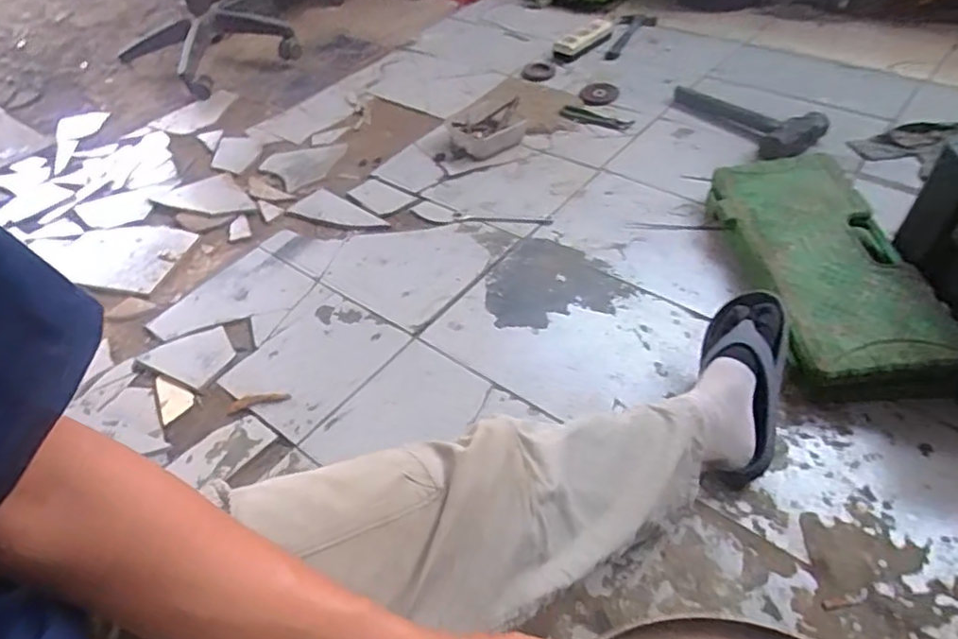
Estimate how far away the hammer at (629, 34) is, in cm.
170.5
